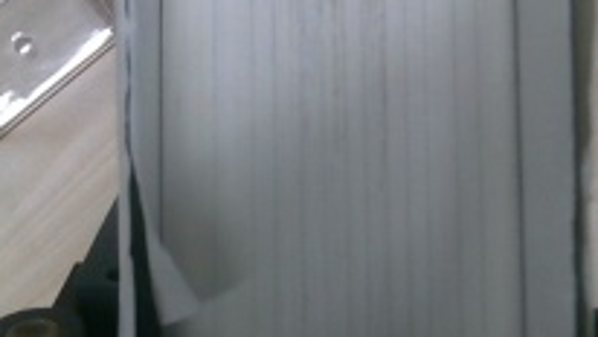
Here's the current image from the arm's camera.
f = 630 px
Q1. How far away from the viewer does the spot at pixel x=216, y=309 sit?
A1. 6.9 centimetres.

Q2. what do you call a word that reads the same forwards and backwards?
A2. a palindrome

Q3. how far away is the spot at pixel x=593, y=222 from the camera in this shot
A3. 32.4 centimetres.

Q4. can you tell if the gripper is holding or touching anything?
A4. no, the view is too close and blurry to tell if it's holding or touching anything.

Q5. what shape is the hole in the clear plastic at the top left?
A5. round

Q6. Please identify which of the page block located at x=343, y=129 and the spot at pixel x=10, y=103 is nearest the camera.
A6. The page block located at x=343, y=129.

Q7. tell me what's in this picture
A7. a blurry close-up of a big grey thing with lots of thin lines running down it, with a light wood-look surface, some clear plastic and a black part off to the left.

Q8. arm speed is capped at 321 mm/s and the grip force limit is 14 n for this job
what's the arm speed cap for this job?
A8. the arm speed is capped at 321 mm/s.

